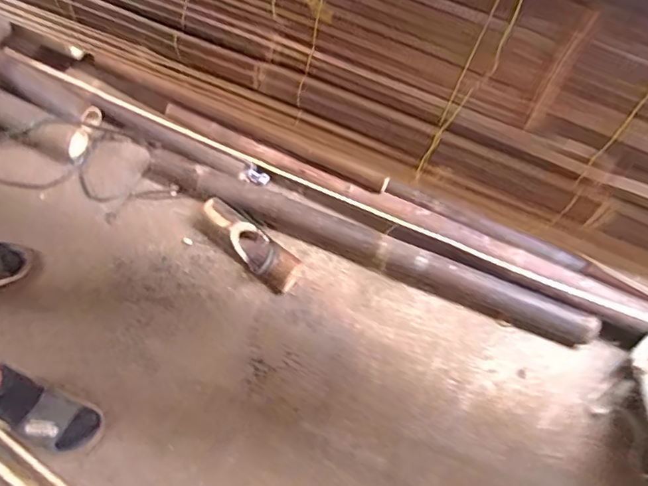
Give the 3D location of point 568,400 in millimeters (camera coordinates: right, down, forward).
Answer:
(532, 344, 1199)

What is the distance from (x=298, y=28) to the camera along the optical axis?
67.7cm

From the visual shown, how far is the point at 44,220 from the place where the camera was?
126.3 cm

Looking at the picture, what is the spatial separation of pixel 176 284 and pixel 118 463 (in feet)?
1.30

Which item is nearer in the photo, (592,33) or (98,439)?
(592,33)

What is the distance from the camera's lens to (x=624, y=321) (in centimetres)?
118.5

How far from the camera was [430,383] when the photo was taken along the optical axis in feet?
3.86

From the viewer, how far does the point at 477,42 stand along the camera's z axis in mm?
610

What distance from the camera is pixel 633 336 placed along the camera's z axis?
1.21 meters

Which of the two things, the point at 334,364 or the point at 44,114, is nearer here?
the point at 334,364

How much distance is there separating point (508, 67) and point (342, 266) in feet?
2.47

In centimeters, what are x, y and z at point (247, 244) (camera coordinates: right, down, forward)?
(-18.2, 0.4, 126.9)

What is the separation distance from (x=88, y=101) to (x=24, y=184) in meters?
0.27

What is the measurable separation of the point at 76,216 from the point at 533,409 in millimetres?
1147

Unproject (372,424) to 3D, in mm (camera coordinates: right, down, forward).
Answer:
(99, 378, 1120)

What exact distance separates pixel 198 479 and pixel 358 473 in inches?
12.49

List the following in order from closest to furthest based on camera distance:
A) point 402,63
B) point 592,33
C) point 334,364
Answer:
point 592,33
point 402,63
point 334,364

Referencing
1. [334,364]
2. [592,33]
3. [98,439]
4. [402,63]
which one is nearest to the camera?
[592,33]

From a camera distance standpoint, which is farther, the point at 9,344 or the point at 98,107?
the point at 98,107

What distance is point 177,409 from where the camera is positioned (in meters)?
1.11

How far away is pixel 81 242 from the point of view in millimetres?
1253

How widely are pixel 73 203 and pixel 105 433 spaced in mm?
573

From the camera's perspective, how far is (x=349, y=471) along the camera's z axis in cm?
107.9
